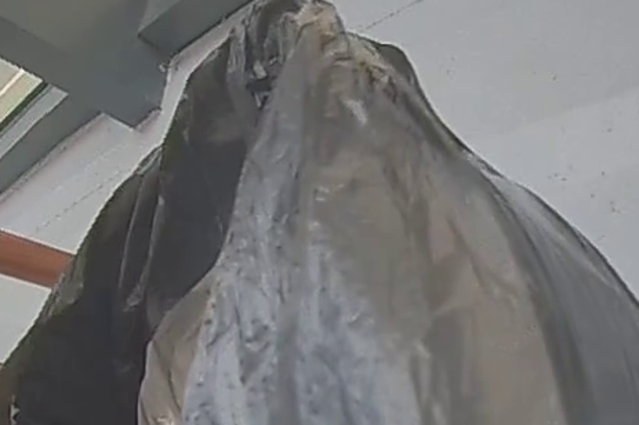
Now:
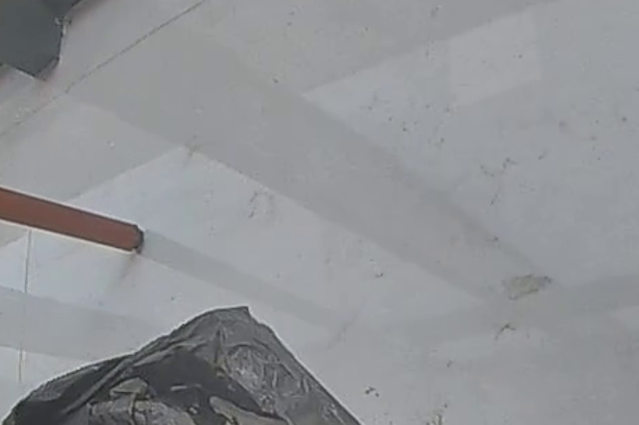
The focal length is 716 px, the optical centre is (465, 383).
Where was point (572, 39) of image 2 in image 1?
out of view
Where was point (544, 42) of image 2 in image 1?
out of view
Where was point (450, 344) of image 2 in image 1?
out of view
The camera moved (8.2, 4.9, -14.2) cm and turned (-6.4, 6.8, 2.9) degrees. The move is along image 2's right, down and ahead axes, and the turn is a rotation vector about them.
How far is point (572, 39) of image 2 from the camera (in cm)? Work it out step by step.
Match in image 1: out of view, so can't triangulate
Depth ≈ 49.3 cm
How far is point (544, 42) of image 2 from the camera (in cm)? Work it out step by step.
Match in image 1: out of view, so can't triangulate
Depth ≈ 50.3 cm
